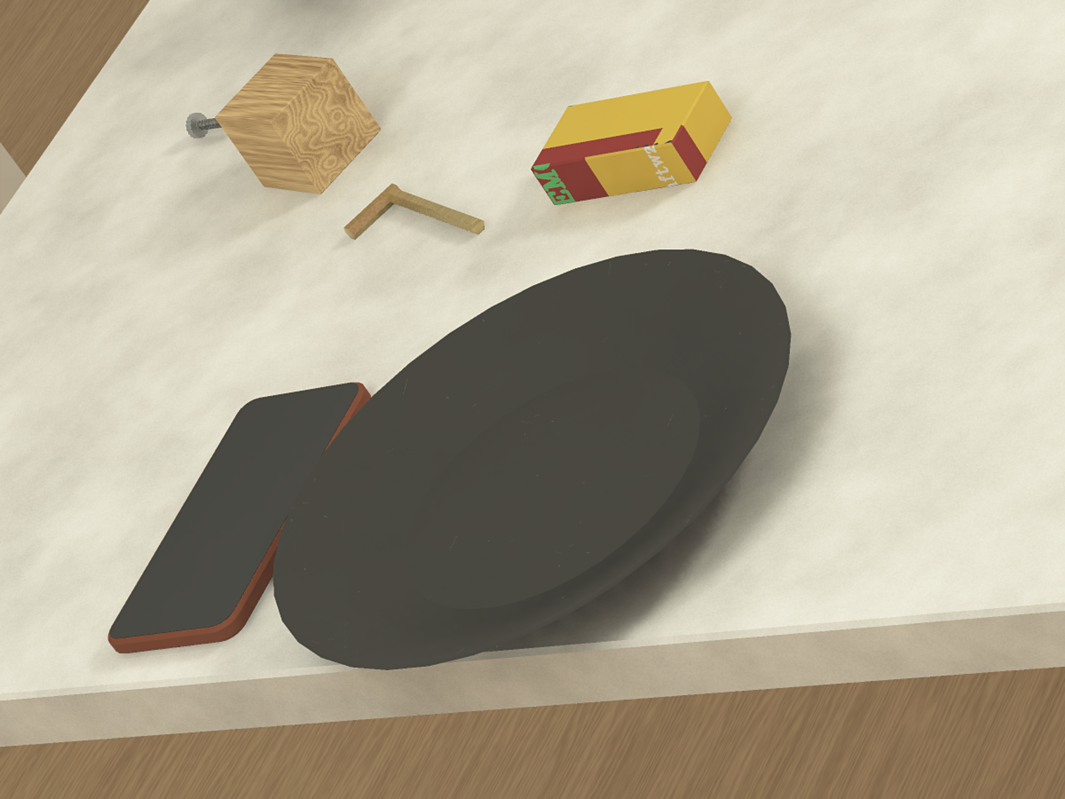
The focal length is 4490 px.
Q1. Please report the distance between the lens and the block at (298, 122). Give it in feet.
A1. ~6.5 ft

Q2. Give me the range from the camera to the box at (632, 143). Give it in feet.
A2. ~6.0 ft

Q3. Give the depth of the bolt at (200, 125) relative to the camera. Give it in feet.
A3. ~6.9 ft

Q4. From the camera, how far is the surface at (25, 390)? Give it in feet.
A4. ~6.6 ft

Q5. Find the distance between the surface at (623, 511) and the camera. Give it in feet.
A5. ~5.5 ft

